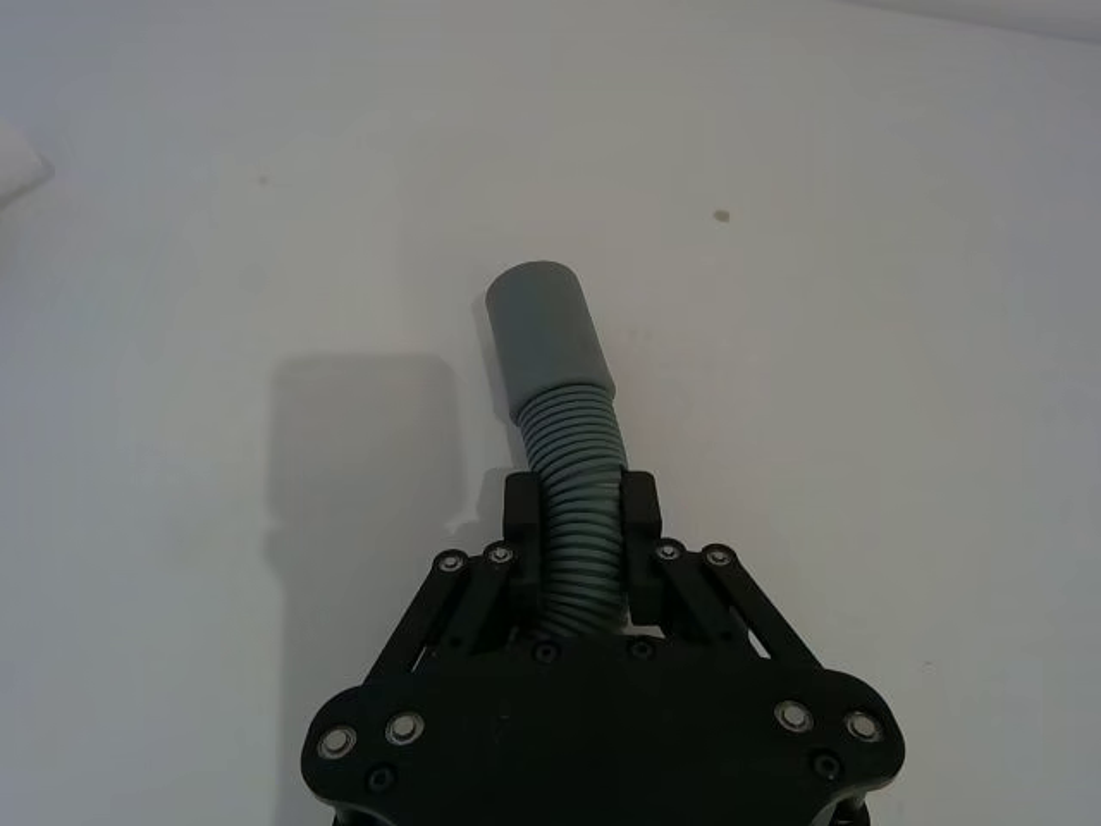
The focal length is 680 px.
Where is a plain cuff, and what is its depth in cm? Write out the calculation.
Pixel: (542, 336)
Opposite edges: (494, 346), (591, 324)
Apparent size = sqrt((591 - 494)**2 + (346 - 324)**2) = 99 px
Physical size ~ 2.7 cm
Depth = focal length * physical size / apparent size = 680 * 2.7 / 99 = 18.5 cm
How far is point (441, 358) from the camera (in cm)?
19.1
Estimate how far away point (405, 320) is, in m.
0.200
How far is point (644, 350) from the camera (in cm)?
19.0
